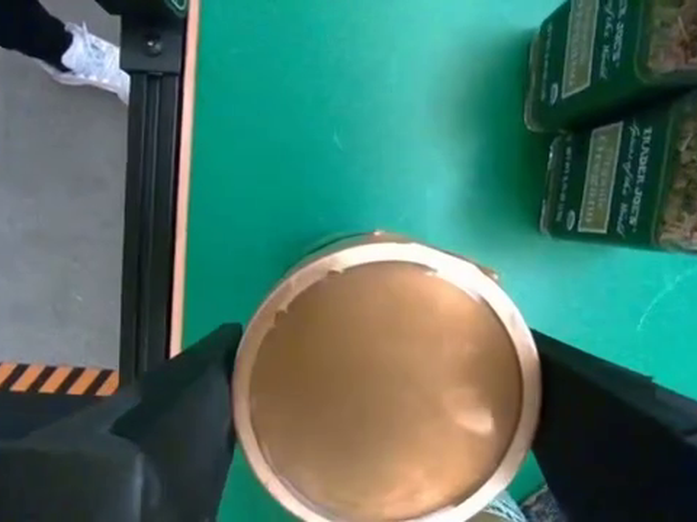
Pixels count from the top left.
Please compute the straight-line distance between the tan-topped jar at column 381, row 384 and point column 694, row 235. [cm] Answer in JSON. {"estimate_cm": 8.6}
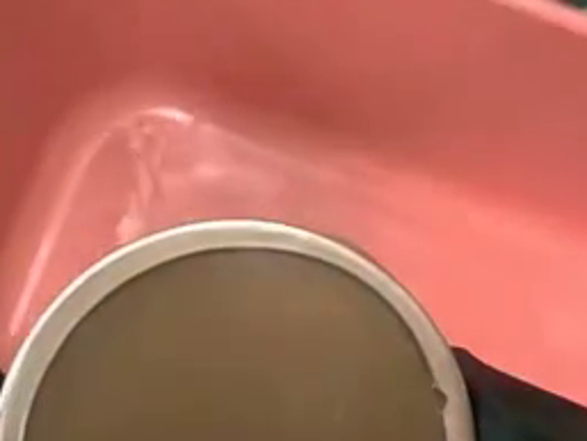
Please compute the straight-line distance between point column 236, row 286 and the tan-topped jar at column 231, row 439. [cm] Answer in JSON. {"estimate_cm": 1.9}
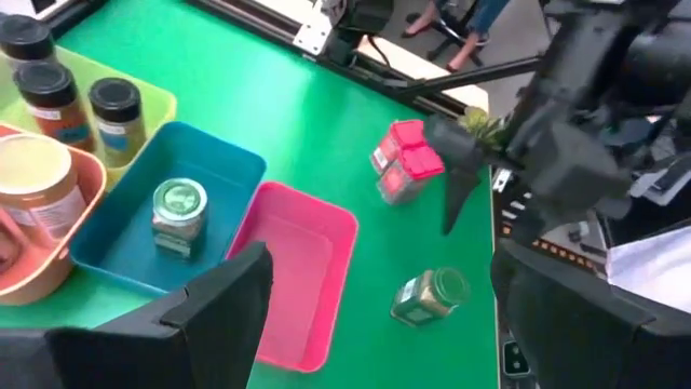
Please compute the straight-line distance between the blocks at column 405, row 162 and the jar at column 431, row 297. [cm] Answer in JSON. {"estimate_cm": 19.4}
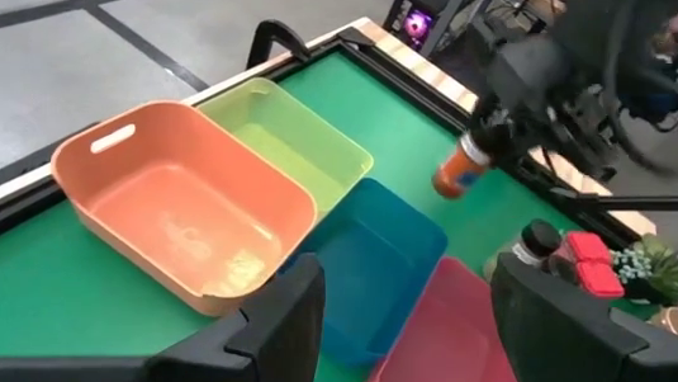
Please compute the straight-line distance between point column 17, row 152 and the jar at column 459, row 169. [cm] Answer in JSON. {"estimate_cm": 148.2}
